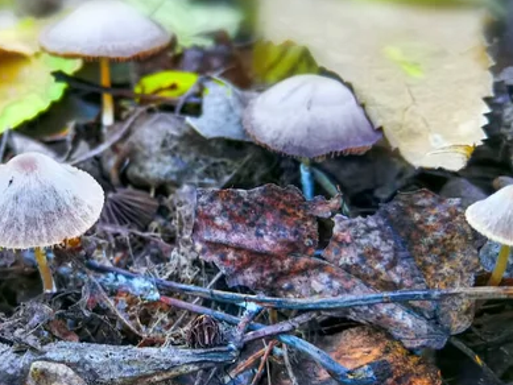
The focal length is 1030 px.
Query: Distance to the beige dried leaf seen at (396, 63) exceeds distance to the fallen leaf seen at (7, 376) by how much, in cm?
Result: 3.0
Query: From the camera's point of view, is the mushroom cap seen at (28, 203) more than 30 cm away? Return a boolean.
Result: False
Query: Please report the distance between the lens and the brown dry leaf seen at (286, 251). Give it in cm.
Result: 16.3
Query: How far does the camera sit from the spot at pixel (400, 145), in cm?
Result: 17.6
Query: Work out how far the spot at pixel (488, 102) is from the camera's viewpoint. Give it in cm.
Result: 18.0
